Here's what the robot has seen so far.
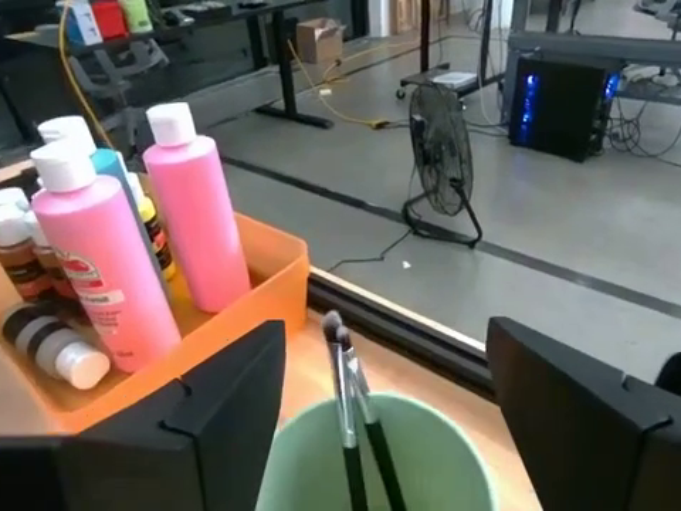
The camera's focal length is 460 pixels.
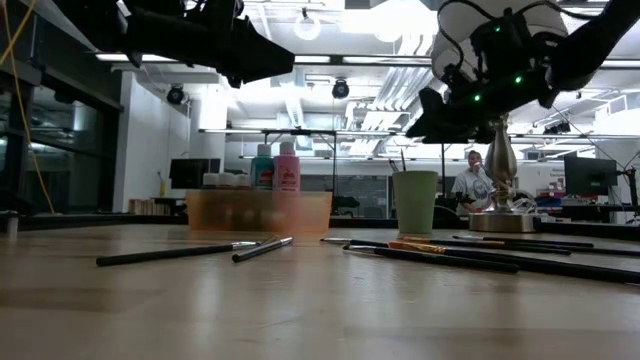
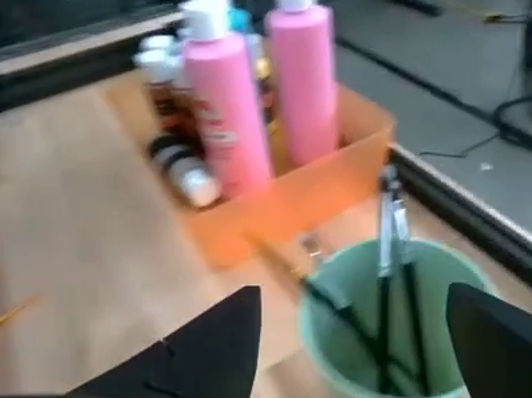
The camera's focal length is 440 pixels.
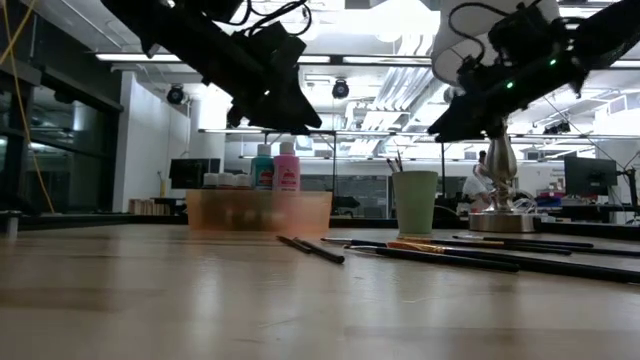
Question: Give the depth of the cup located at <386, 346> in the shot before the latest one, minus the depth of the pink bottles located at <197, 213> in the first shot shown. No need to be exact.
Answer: -0.11 m

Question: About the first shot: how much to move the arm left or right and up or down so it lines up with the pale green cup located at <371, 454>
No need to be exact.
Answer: 0.00 m to the left and 0.08 m down

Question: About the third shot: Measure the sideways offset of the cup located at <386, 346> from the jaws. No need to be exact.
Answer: 0.02 m to the right

